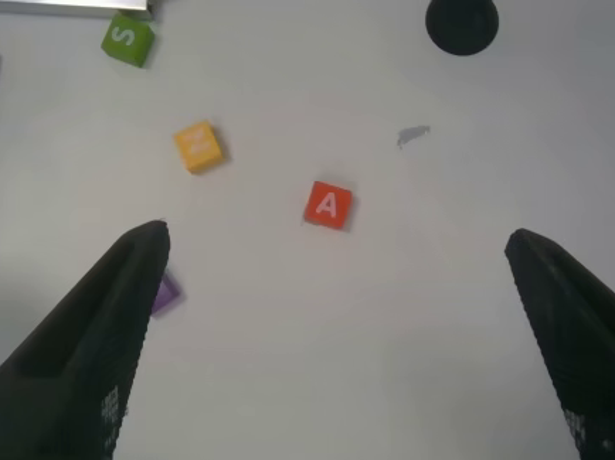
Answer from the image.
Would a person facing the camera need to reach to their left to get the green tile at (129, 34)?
No
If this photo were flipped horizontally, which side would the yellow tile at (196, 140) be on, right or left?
Right
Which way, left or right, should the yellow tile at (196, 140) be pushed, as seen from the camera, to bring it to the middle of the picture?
Right
